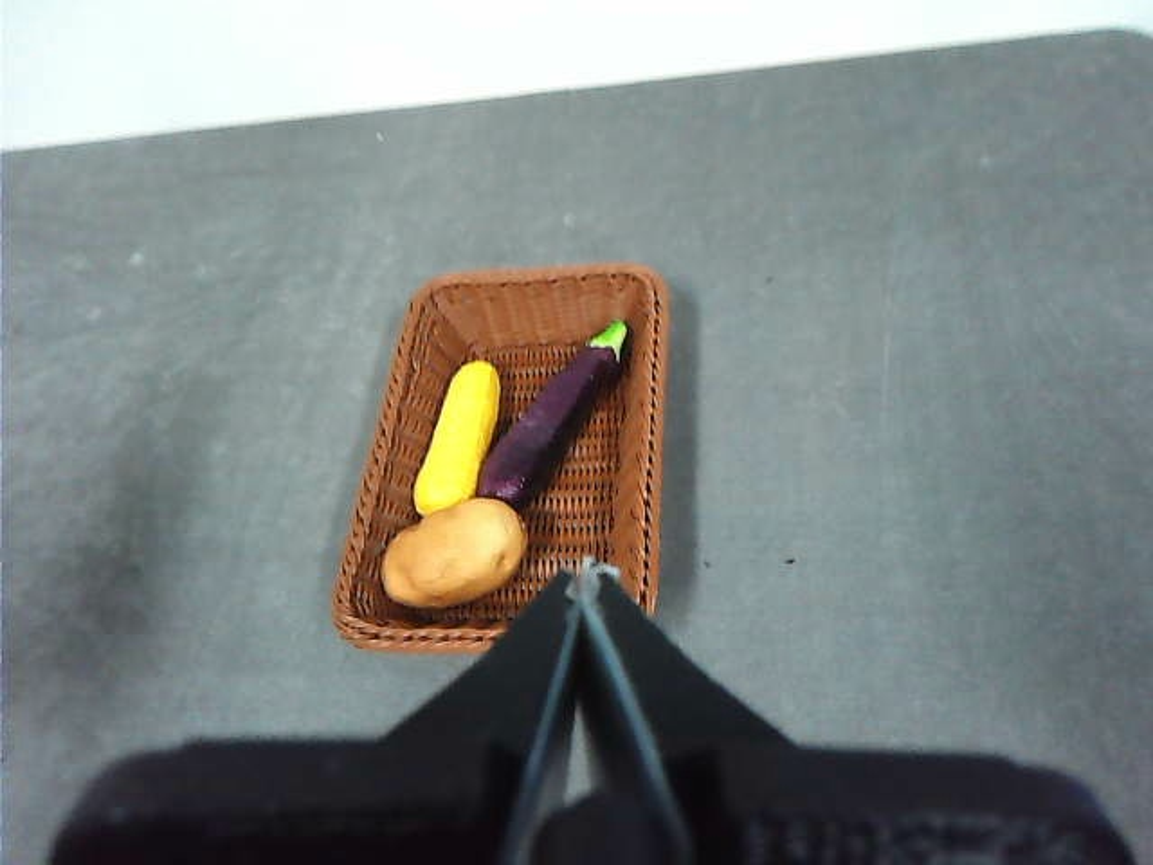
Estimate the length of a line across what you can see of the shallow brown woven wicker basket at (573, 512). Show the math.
True size ≈ 18.7 cm
Opposite edges: (370, 452), (659, 463)
Size in the image = √((659 − 370)² + (463 − 452)²) = 289 px
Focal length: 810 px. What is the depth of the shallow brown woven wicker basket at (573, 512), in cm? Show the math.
Depth = focal length × true size ÷ size in the image = 810 × 18.7 ÷ 289 = 52.4 cm
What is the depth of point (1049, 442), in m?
0.535
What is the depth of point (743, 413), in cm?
58.0
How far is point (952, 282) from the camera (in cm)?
61.6
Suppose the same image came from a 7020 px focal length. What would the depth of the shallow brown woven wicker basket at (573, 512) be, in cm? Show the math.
Depth = focal length × true size ÷ size in the image = 7020 × 18.7 ÷ 289 = 454.2 cm
